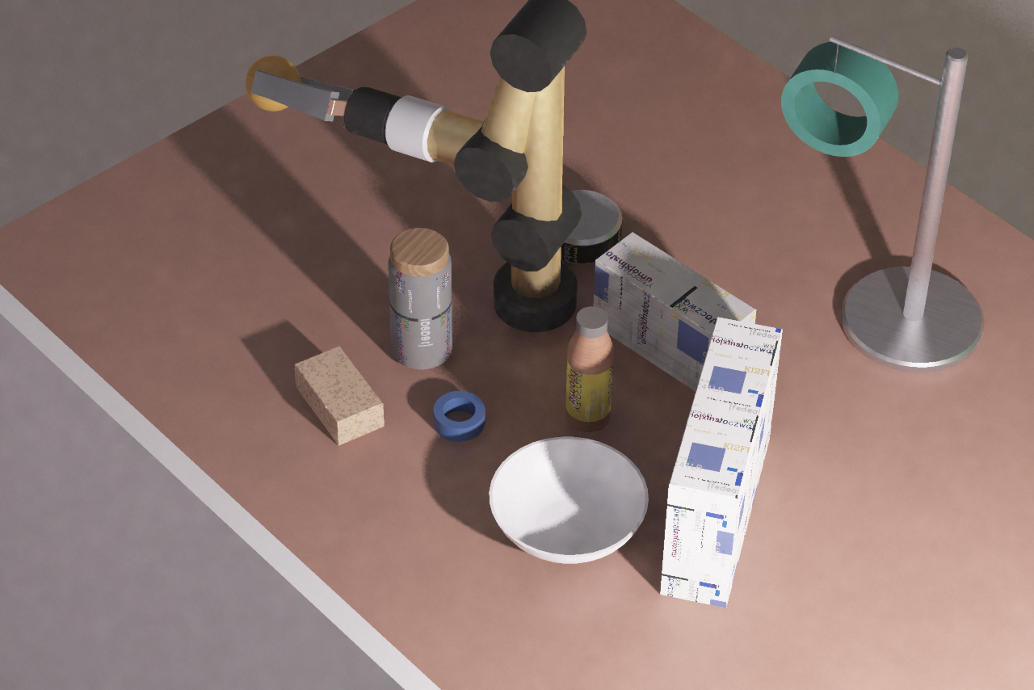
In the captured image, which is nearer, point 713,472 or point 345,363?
point 713,472

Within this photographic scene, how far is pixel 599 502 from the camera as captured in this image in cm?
248.6

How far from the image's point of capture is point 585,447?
2.49 metres

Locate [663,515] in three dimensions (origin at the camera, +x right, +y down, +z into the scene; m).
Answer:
(0.140, 0.163, 2.482)

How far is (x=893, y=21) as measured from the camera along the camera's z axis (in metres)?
4.27

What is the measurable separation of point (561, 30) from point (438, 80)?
53.6 cm

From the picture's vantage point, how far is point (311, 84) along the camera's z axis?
266.4 centimetres

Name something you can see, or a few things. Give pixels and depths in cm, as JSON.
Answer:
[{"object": "box", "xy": [662, 307], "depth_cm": 255.7}, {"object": "bowl", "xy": [569, 499], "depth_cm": 249.0}]

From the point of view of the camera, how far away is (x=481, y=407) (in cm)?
255.2

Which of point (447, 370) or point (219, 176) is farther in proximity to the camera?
point (219, 176)

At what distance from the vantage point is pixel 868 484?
2.51 m

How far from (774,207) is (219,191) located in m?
0.60

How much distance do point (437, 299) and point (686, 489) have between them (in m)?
0.37

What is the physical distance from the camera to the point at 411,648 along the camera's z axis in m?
2.37

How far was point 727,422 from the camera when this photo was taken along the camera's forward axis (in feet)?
7.73

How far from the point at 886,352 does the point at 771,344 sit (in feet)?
0.77

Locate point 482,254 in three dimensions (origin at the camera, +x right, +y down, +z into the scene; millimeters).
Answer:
(-36, -95, 2730)
